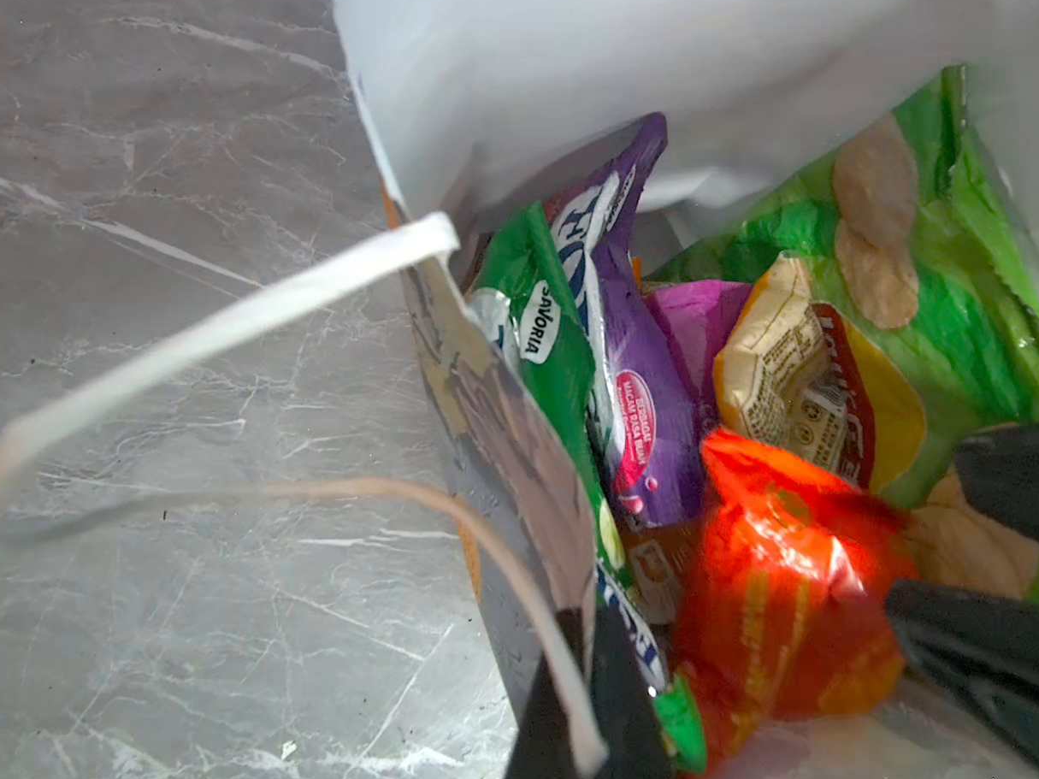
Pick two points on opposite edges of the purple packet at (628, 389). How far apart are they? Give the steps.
Physical size ~ 10.9 cm
Edges: (604, 164), (644, 526)
Apparent size = sqrt((644 - 604)**2 + (526 - 164)**2) = 364 px
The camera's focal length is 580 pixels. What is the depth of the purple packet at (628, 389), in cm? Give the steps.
Depth = focal length * physical size / apparent size = 580 * 10.9 / 364 = 17.4 cm
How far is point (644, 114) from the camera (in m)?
0.194
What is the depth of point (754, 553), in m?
0.148
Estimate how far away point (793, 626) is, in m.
0.148
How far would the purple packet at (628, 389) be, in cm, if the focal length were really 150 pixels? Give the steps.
Depth = focal length * physical size / apparent size = 150 * 10.9 / 364 = 4.5 cm
